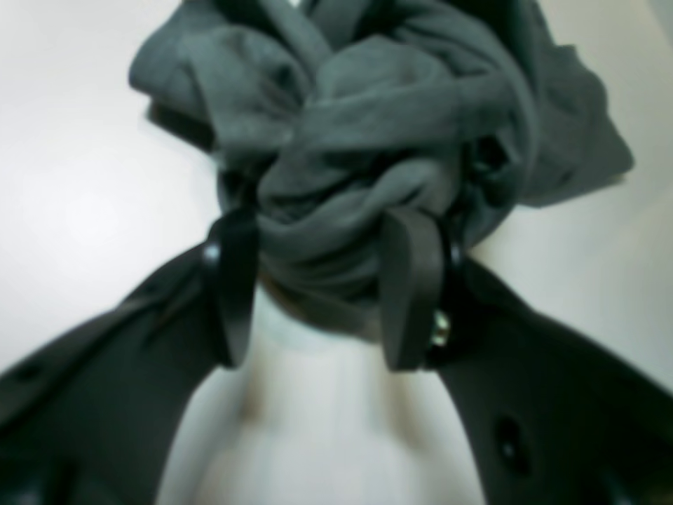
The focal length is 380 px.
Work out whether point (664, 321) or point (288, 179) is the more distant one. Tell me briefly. It would be point (664, 321).
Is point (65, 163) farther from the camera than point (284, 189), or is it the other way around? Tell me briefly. Point (65, 163) lies farther out.
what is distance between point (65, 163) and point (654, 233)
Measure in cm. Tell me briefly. The distance is about 32.5 centimetres.
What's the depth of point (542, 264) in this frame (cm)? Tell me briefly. I'd estimate 20.5 centimetres.
